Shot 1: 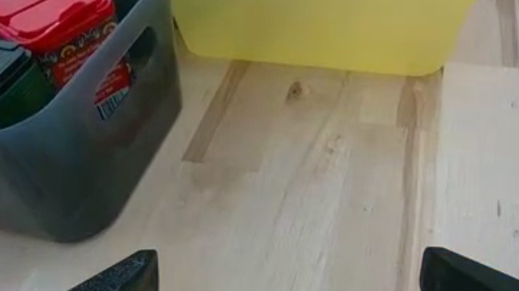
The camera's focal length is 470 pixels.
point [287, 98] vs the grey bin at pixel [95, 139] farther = point [287, 98]
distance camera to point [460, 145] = 24 cm
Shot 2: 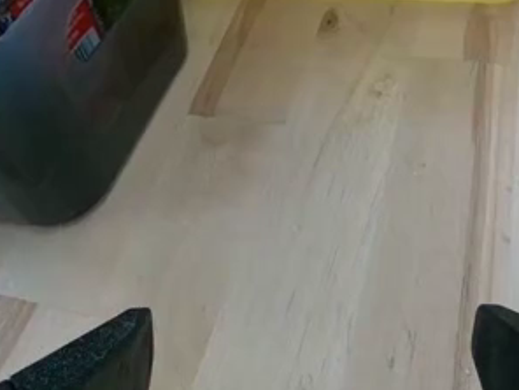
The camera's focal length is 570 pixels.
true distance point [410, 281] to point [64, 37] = 14 cm
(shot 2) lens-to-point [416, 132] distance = 22 cm
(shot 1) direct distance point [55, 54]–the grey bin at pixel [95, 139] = 4 cm
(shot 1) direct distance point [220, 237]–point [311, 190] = 5 cm
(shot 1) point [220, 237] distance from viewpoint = 22 cm
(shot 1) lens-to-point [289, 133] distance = 26 cm
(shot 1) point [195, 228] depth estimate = 22 cm
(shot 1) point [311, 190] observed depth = 23 cm
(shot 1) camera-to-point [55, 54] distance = 20 cm
